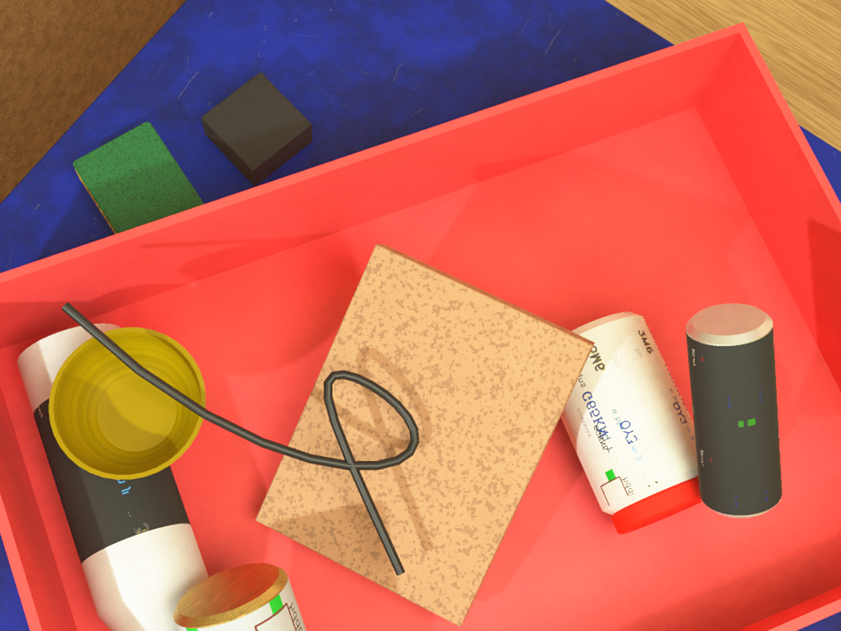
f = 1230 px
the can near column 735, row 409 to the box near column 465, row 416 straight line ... 0.177m.
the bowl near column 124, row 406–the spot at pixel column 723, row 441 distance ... 0.393m.
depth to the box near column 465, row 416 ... 0.826m.
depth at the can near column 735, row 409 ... 0.764m.
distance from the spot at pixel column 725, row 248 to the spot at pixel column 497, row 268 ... 0.183m.
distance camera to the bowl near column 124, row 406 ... 0.823m.
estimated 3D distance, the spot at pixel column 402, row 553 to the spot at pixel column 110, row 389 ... 0.226m.
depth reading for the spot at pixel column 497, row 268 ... 0.955m.
